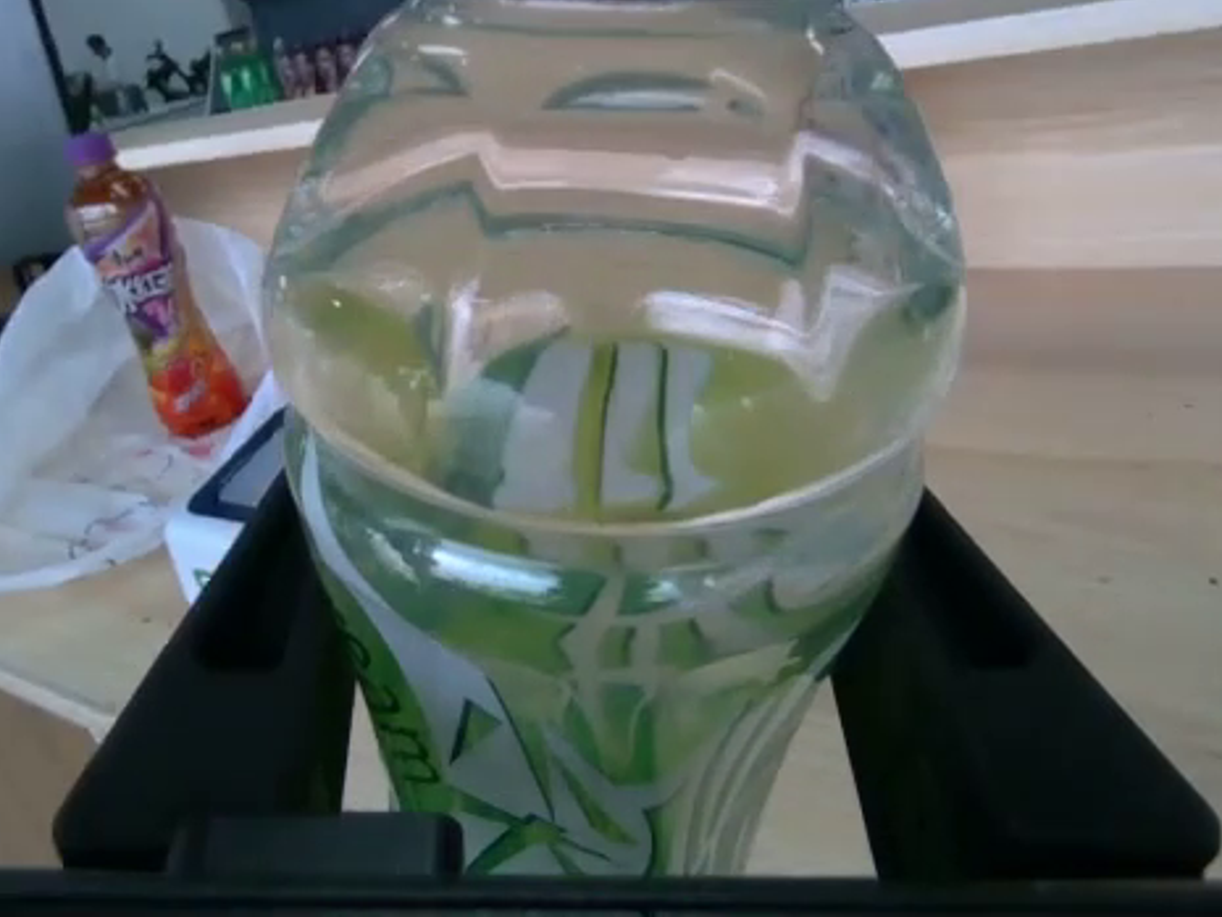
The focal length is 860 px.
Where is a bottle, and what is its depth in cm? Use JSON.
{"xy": [119, 216], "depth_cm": 58.1}
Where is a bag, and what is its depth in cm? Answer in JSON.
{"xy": [43, 495], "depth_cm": 61.0}
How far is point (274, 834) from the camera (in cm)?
6.2
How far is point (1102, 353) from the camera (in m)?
0.461
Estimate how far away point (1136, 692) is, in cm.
29.8
